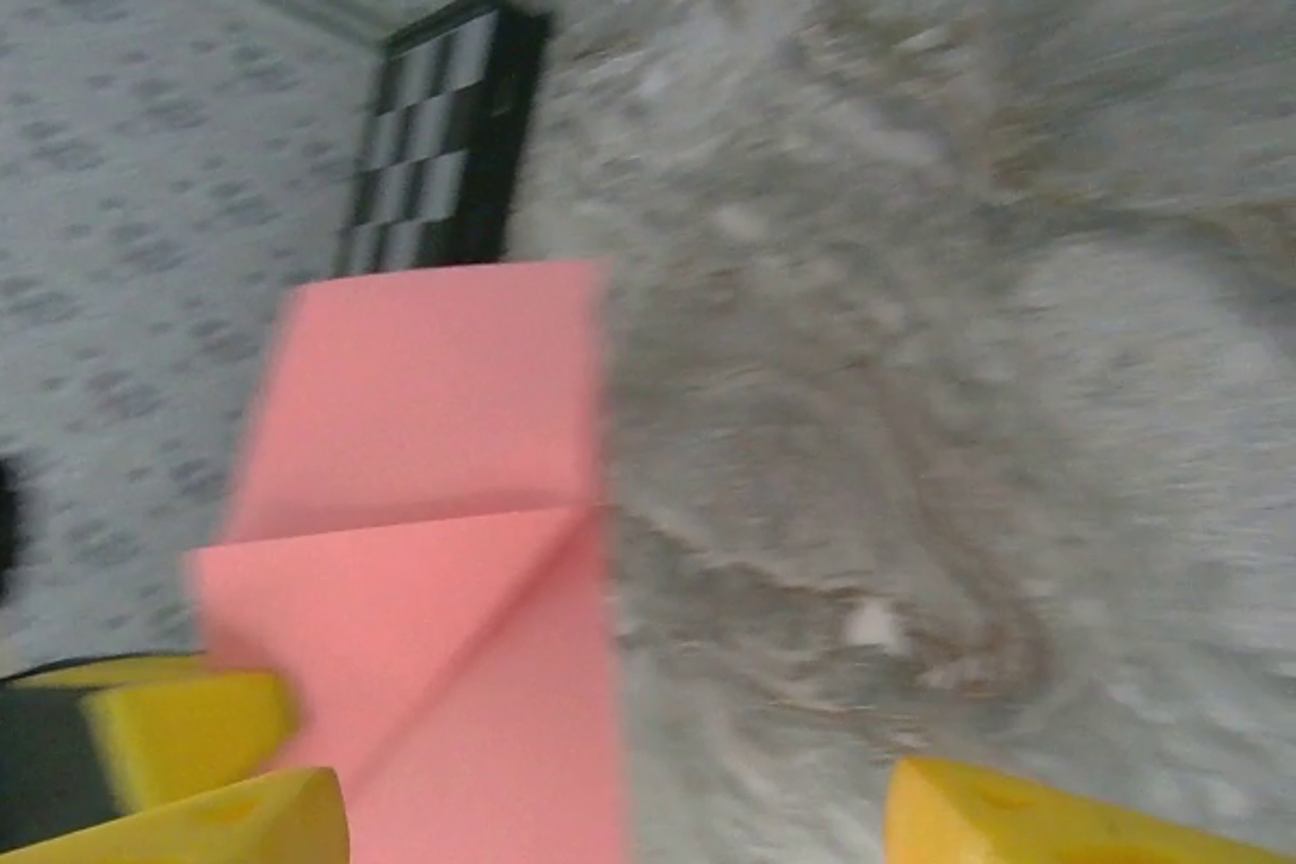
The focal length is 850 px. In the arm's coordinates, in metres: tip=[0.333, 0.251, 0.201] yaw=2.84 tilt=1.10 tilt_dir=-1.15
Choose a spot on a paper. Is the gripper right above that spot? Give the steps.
Paper: at (405, 560)
Going straight down, the gripper lands at: (1222, 755)
Error right in the image ≈ -0.102 m
Error up in the image ≈ 0.048 m
Image right, in the arm's axes = (cos(yaw), sin(yaw)) = (cos(2.84), sin(2.84)) = (-0.955, 0.297)
Image up, in the arm's axes = (-sin(yaw), cos(yaw)) = (-0.297, -0.955)
Move = error right × image right + error up × image up = -0.102 × (-0.955, 0.297) + 0.048 × (-0.297, -0.955) = (0.083, -0.076) m
Goal = tip + move = (0.333, 0.251) + (0.083, -0.076) = (0.416, 0.175) m
Distance to move = √(0.083² + (-0.076)²) = 0.113 m
Lined up (within 0.02 m)? 0.113 ≥ 0.02, so no
